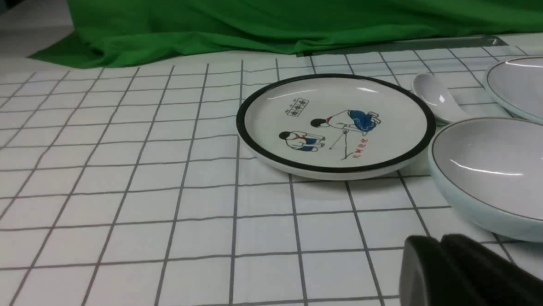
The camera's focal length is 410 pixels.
Estimate depth: pixel (534,161). No need to be exact.
Answer: 354 mm from the camera.
Checking: how far is pixel (103,24) from my camera right now? No need to be exact.
Answer: Looks like 604 mm.
How much distance separates the camera from pixel (142,7)? No need to be exact.
Answer: Approximately 593 mm.
